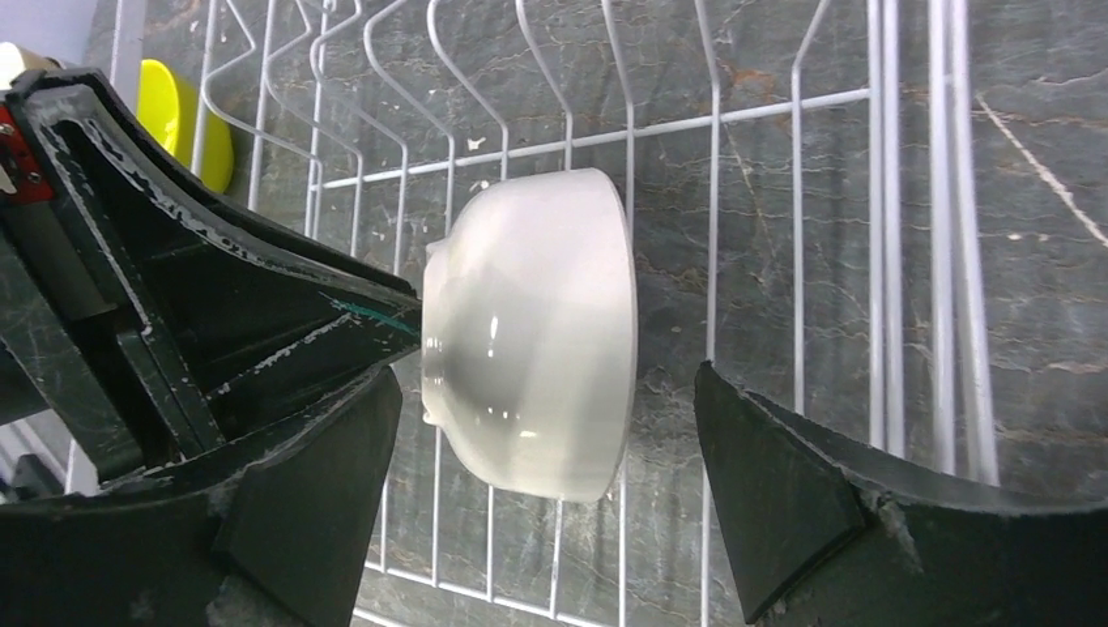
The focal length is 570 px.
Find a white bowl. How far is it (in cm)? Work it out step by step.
Pixel: (528, 274)
Opposite edges: (529, 176), (529, 493)
Apparent size = 493 - 176 = 317 px
Real size ≈ 9.1 cm
Distance = focal length · real size / apparent size = 570 · 9.1 / 317 = 16.4 cm
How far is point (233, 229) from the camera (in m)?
0.14
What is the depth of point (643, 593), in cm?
22.7
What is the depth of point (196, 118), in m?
0.34
